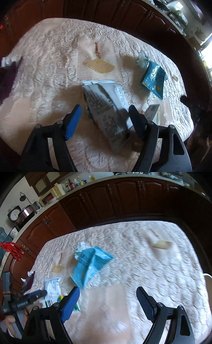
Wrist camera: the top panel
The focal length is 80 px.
1. How big is the depth gap between pixel (130,75) and pixel (154,143)?
Something like 0.162 m.
2. Compared with pixel (133,46), is the table located at (46,55) closer to the camera?
Yes
3. What is the distance between the camera and pixel (94,63)?
Estimated at 0.186 m.
